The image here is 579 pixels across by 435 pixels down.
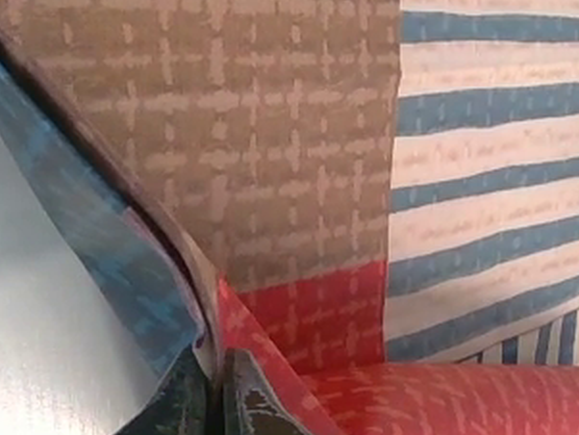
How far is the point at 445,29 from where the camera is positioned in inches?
9.41

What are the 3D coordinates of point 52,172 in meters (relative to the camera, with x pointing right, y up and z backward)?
(-0.049, 0.009, -0.152)

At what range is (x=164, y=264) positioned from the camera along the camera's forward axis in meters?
0.15

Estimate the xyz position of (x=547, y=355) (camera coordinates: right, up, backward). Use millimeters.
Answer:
(106, -57, -316)

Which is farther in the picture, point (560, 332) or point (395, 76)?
point (560, 332)

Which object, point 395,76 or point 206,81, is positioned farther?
point 395,76

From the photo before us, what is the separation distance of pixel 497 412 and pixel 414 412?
34mm

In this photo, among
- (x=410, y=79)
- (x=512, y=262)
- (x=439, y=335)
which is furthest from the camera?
(x=512, y=262)

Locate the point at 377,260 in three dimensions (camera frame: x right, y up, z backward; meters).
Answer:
(0.027, -0.014, -0.232)

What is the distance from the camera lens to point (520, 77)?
272 mm

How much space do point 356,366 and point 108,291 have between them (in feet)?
0.29

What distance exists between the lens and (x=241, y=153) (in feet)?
0.62

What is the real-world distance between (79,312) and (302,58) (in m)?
0.09

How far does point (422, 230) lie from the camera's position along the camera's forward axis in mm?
246

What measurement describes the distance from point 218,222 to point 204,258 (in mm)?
15

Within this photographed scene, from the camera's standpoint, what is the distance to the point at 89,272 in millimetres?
171

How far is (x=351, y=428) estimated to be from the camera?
18.4 cm

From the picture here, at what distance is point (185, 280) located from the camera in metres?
0.15

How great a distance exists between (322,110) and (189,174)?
0.05 m

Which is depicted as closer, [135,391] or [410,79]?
[135,391]

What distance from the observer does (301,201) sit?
0.676ft

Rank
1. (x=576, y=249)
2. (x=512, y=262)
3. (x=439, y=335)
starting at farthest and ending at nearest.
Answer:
(x=576, y=249), (x=512, y=262), (x=439, y=335)
